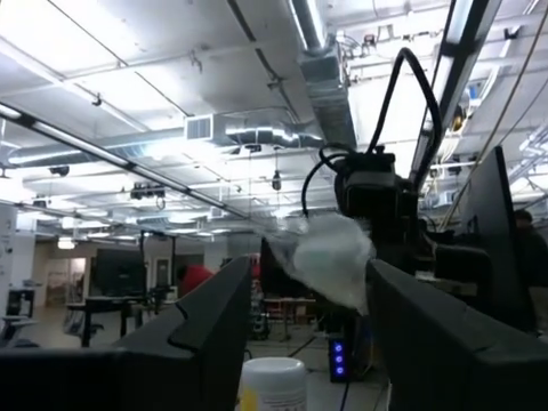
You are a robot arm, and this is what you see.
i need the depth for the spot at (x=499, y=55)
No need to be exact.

Roughly 117 in.

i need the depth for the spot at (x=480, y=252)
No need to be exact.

Roughly 11 in.

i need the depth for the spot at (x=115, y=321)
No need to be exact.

Roughly 162 in.

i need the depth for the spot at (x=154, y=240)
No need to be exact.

Roughly 202 in.

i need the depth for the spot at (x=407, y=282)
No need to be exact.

Roughly 3 in.

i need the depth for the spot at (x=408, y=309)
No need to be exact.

Roughly 3 in.

